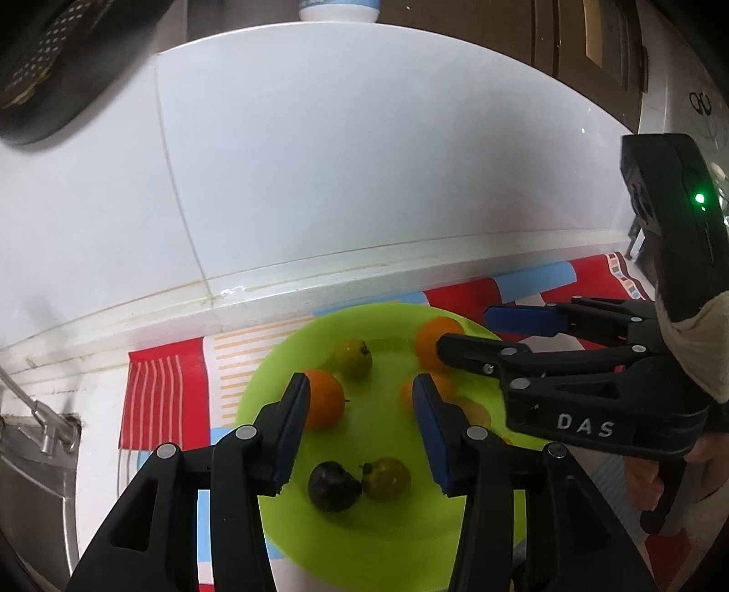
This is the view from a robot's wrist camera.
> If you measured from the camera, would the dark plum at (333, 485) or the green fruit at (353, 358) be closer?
The dark plum sits closer.
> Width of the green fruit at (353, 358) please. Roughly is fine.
Something like 3 centimeters.
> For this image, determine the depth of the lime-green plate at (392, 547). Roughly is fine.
Depth: 11 centimeters.
